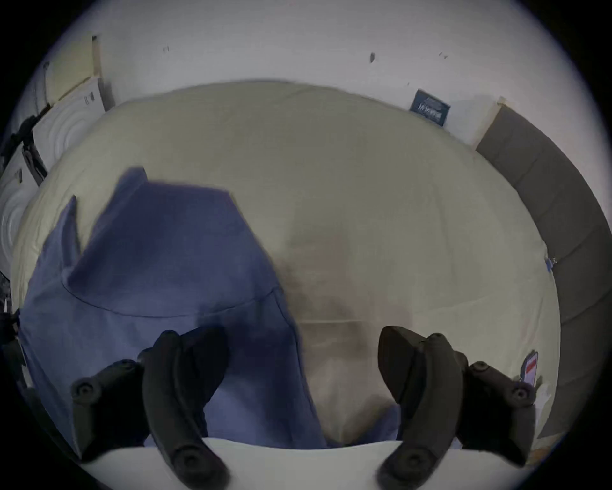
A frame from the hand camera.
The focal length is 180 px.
Distance of the spot at x=443, y=196 from the lens in centimetres?
19.8
Which is more close to camera, the spot at x=309, y=109 or the spot at x=340, y=176?
spot at x=340, y=176
What's the depth to the spot at x=203, y=112 in centimetres?
26.2
Say the depth of the spot at x=264, y=130. I need it in centimetres.
22.1
What is the distance between the camera and the spot at x=381, y=156 in centimetres?
22.3
I want to know how far the spot at x=384, y=120 is from the camera. I need it in centimetres.
34.2
